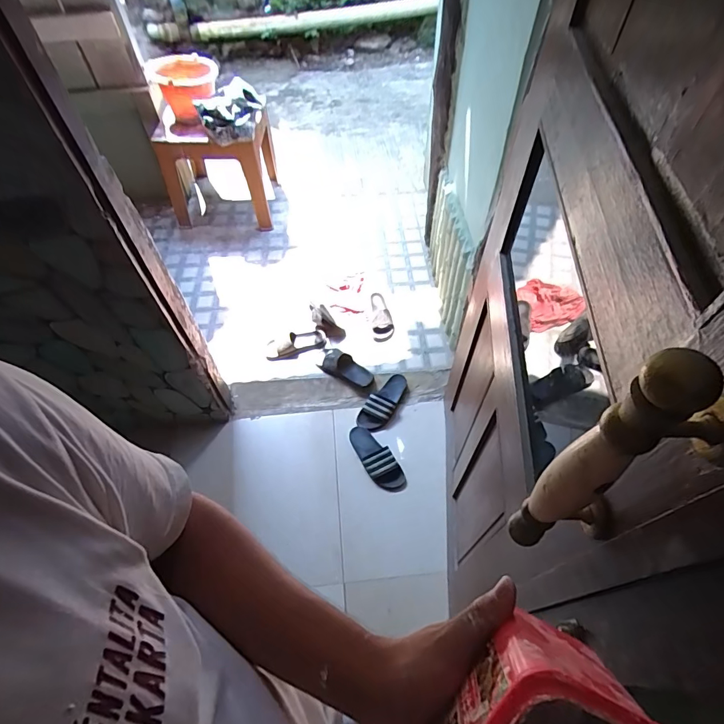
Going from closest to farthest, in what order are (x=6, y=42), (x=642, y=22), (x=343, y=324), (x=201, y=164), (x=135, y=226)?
(x=642, y=22) < (x=6, y=42) < (x=135, y=226) < (x=343, y=324) < (x=201, y=164)

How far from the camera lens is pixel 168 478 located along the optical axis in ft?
1.051

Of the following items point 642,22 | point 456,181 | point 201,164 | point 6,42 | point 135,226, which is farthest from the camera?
point 201,164

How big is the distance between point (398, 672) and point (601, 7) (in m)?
0.698

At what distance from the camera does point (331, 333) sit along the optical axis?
1757mm

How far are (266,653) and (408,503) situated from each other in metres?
1.179

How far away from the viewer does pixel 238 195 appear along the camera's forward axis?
2140mm

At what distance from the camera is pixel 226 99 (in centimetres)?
166.5

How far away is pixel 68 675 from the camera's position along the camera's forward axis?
0.530ft

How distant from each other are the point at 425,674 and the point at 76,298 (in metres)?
1.092

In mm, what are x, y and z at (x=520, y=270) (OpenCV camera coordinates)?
(775, -447, 2089)

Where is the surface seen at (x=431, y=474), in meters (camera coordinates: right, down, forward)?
(0.245, 0.399, 1.504)

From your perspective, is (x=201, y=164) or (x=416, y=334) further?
(x=201, y=164)

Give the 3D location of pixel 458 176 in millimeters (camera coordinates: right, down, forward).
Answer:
(369, -704, 1620)

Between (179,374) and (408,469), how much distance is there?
0.825m

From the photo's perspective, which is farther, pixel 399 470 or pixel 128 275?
pixel 399 470

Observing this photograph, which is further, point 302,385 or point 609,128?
point 302,385

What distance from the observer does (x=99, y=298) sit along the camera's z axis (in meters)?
1.021

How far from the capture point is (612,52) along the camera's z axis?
472mm

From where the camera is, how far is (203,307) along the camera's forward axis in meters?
1.902

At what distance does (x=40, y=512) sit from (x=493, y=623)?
262mm

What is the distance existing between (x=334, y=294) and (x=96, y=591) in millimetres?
1778

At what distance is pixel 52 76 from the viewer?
2.183ft
